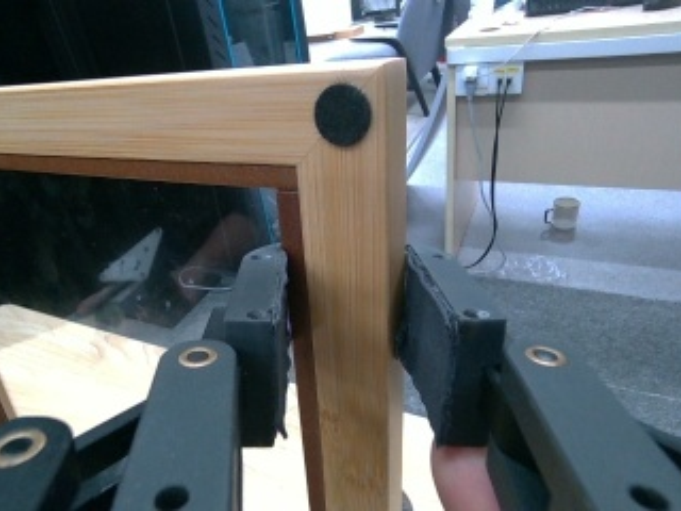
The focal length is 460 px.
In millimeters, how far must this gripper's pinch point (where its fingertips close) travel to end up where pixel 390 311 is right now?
23

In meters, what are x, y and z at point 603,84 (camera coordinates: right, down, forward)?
(0.654, -0.429, 1.198)

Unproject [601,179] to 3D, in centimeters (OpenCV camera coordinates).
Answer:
(72.3, -21.1, 133.9)

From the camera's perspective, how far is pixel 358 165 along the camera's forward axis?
0.082 m

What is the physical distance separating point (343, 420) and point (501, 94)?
1342mm

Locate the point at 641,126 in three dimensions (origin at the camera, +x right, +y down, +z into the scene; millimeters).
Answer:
(762, -328, 1227)

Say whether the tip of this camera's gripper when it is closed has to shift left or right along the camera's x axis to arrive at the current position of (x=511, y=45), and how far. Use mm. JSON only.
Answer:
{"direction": "right", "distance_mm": 433}

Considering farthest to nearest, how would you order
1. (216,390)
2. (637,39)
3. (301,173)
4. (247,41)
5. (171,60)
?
(247,41), (171,60), (637,39), (301,173), (216,390)

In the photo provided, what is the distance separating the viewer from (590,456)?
54mm

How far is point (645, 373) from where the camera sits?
1.187 meters

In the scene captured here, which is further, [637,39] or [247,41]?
[247,41]

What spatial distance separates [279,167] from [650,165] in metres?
1.460

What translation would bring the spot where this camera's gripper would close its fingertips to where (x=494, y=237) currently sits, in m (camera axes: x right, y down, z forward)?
(0.561, -0.073, 1.629)

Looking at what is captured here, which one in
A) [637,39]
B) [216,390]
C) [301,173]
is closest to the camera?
[216,390]

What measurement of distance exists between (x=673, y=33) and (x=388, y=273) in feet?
4.355

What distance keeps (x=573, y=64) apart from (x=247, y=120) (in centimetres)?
133.9

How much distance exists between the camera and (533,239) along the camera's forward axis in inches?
68.11

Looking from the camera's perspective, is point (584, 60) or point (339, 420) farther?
point (584, 60)

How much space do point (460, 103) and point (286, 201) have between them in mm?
1365

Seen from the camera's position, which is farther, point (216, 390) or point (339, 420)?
point (339, 420)

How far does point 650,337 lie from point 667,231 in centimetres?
59.0

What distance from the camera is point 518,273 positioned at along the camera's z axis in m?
1.581

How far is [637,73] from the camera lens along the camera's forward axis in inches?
45.72

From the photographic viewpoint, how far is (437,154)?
97.56 inches

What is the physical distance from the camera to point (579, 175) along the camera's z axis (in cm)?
135.0

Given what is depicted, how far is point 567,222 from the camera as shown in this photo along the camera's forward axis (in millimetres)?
1752

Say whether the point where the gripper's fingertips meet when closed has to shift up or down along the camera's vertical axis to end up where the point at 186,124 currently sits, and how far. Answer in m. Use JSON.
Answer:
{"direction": "up", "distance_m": 0.033}
